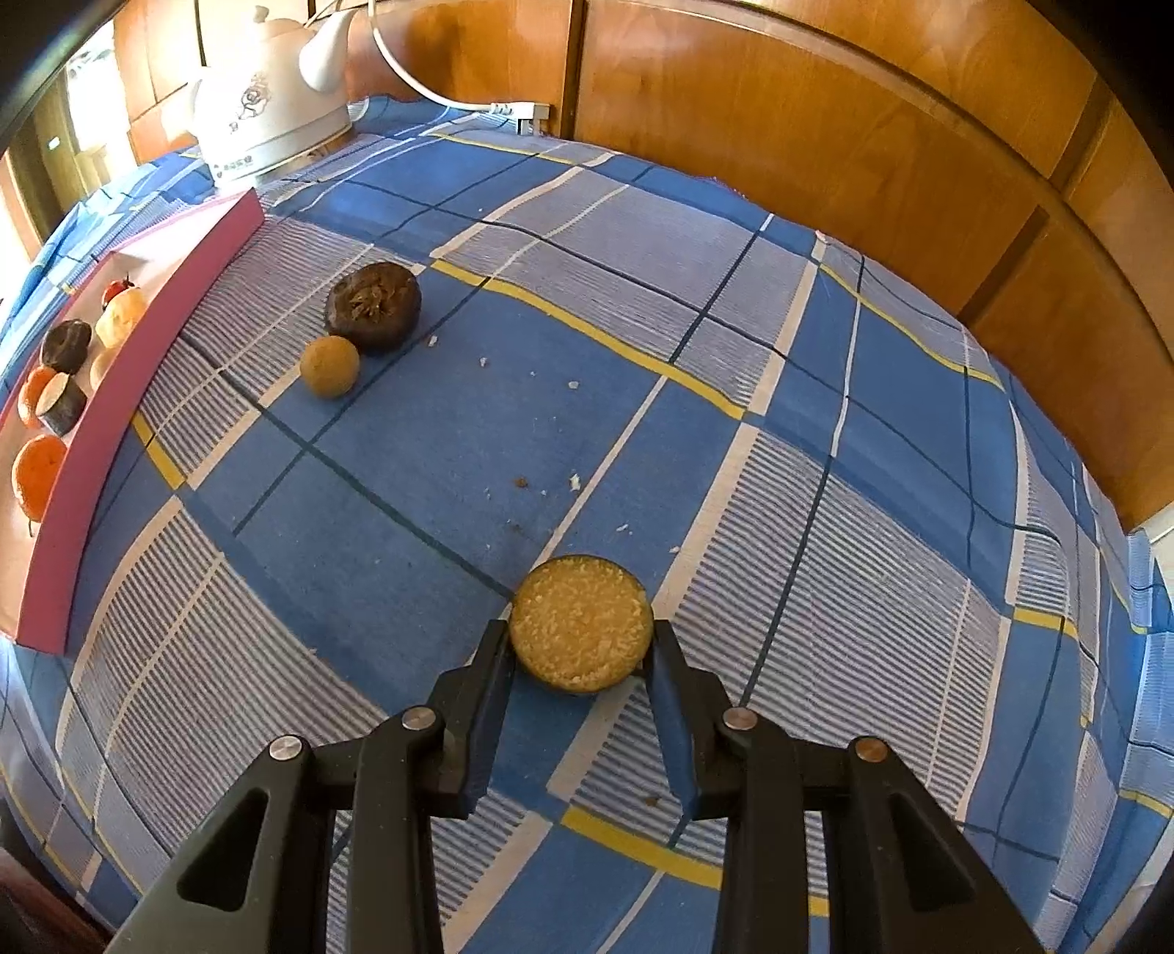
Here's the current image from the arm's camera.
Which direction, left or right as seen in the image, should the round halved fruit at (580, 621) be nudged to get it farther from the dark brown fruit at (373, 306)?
right
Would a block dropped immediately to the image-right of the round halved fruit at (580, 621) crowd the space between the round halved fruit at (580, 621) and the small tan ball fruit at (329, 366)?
no
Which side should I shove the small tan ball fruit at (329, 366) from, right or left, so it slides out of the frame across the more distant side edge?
left
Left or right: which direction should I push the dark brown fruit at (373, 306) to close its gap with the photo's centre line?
right
